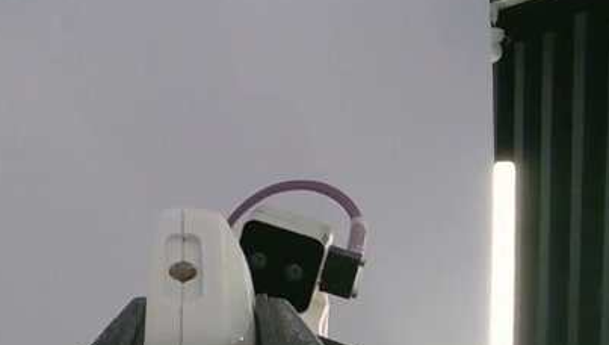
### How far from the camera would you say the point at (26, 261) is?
~781 mm.

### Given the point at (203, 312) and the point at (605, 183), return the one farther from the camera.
The point at (605, 183).

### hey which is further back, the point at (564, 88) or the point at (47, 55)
The point at (564, 88).

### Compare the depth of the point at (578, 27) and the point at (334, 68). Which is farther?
The point at (578, 27).

